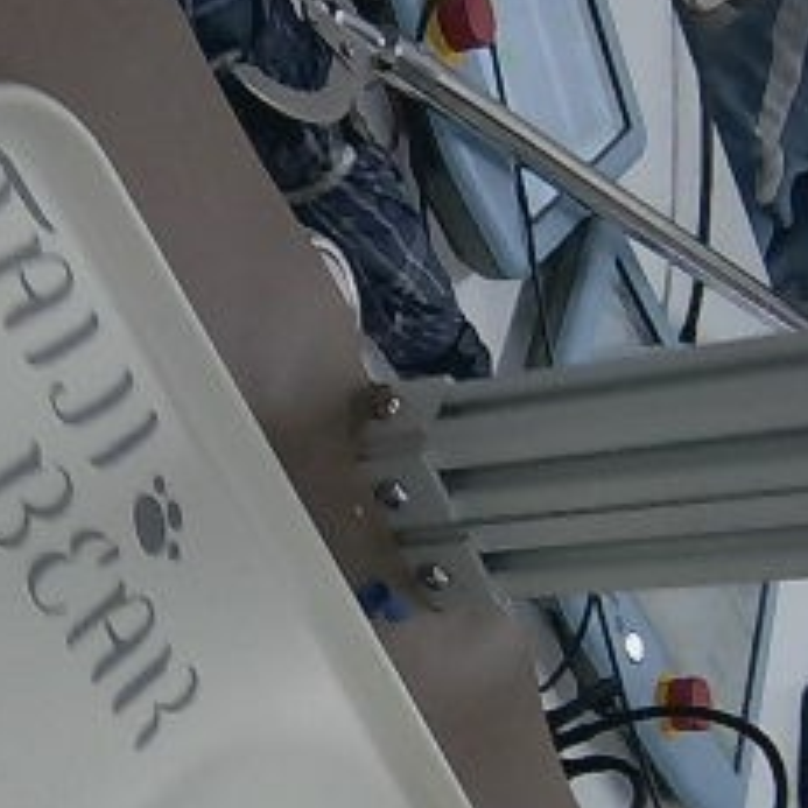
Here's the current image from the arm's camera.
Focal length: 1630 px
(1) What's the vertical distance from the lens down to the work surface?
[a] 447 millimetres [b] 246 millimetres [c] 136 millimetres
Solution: [b] 246 millimetres
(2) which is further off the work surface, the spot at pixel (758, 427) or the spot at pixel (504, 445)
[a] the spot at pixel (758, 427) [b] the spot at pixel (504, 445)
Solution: [a] the spot at pixel (758, 427)
